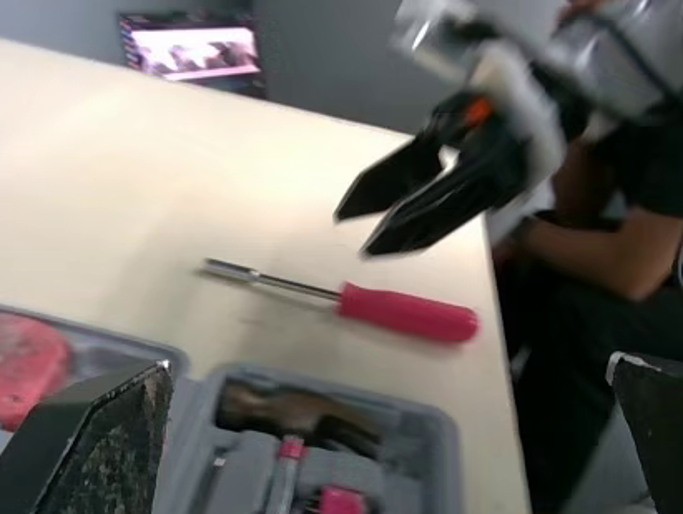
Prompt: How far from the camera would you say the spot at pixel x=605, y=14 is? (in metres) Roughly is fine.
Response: 0.34m.

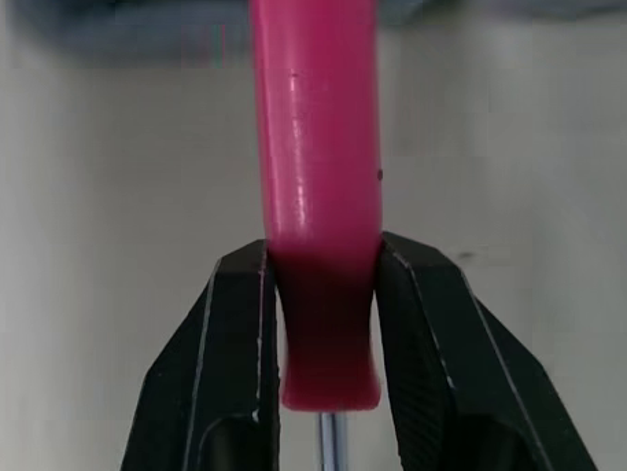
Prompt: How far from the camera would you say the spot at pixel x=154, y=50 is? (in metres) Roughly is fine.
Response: 0.15m.

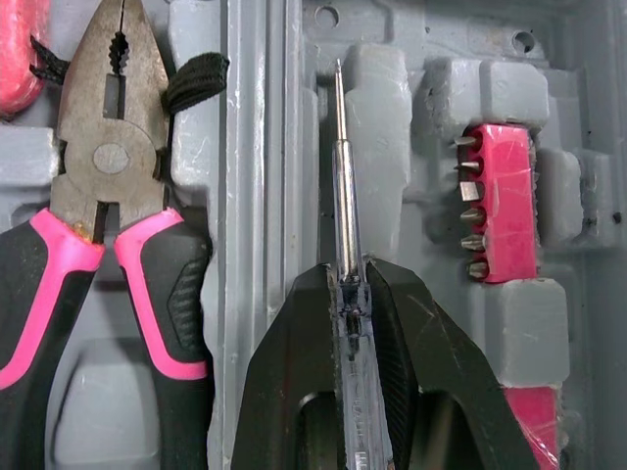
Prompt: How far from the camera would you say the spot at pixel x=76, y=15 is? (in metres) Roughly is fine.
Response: 0.10m.

